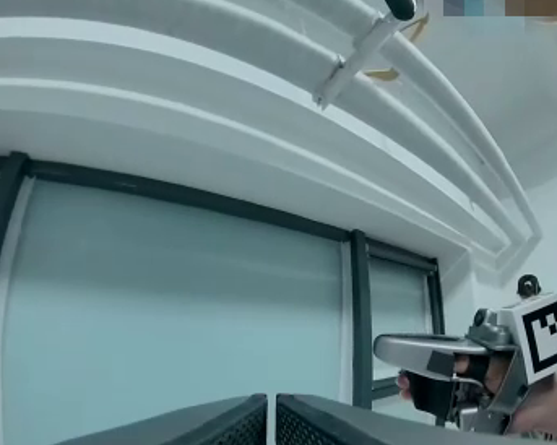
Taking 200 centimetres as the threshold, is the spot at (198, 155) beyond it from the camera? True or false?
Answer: False
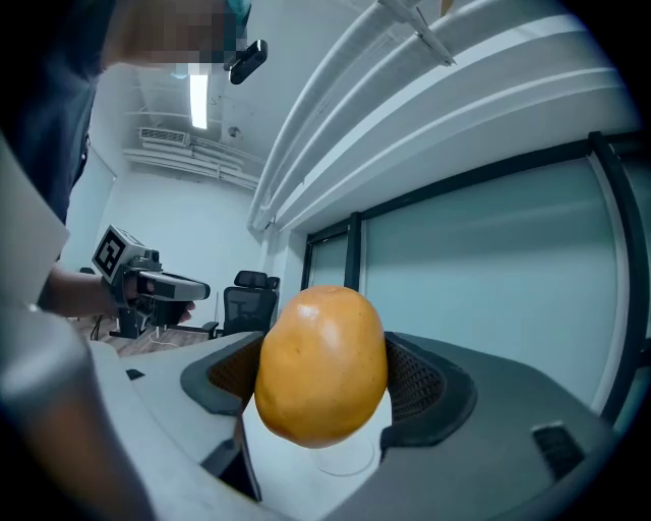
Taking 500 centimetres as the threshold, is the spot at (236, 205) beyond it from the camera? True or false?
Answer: False
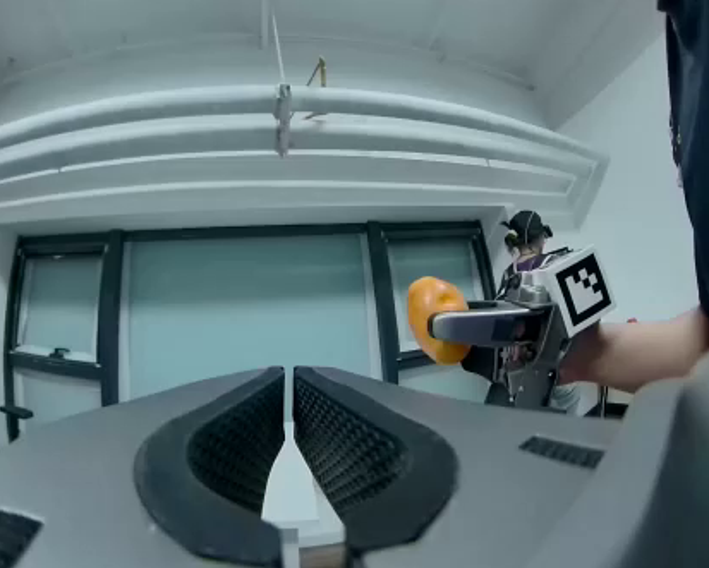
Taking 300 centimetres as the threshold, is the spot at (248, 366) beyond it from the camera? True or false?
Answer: False
